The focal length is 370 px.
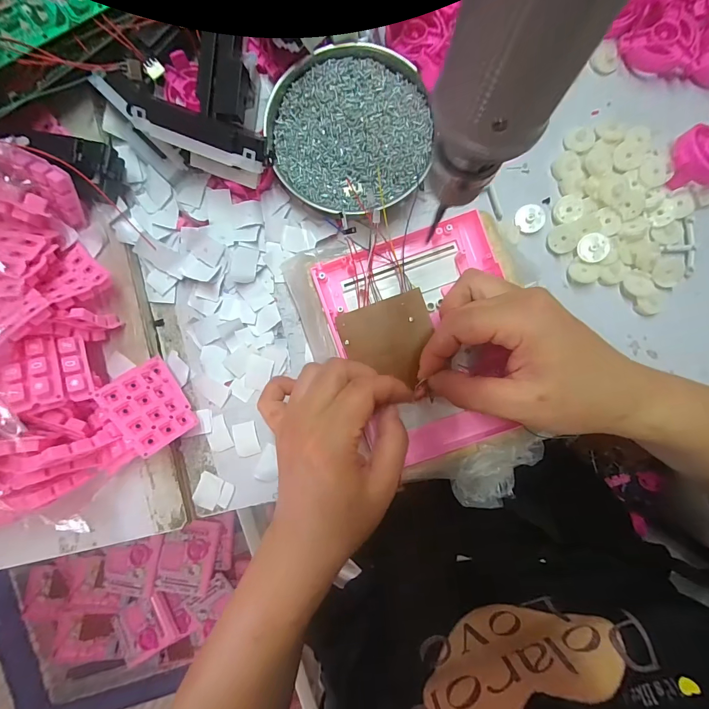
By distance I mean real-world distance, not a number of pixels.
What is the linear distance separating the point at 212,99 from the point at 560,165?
28.6 cm

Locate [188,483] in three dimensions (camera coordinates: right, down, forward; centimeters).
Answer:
(-14.2, 11.0, 31.8)

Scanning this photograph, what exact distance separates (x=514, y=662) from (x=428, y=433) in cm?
13.9

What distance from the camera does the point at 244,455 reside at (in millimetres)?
320

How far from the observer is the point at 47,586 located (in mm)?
976

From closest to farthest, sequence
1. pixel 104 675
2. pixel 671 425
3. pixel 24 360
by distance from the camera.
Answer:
pixel 671 425
pixel 24 360
pixel 104 675

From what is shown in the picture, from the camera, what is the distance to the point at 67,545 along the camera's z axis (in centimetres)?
31.4

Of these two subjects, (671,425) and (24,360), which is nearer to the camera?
(671,425)

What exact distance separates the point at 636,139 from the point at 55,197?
1.538ft

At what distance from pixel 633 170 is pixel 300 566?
38.8cm

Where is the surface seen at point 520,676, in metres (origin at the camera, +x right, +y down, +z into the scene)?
(0.081, 0.157, 0.183)

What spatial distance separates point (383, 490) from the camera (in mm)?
222

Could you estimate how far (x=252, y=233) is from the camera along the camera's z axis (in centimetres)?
31.1

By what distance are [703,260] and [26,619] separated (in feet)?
4.915

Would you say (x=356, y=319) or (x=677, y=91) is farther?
(x=677, y=91)

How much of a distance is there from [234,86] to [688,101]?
1.228ft

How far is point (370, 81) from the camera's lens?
31.1 cm

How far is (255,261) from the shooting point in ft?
1.026

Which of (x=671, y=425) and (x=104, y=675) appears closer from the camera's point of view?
(x=671, y=425)

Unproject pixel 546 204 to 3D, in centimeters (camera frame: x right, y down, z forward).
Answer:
(16.2, -12.6, 31.5)

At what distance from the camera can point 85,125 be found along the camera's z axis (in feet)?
1.037

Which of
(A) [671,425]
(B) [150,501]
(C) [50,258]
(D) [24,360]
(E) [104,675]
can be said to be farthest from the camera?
(E) [104,675]

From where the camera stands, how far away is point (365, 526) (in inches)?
8.65
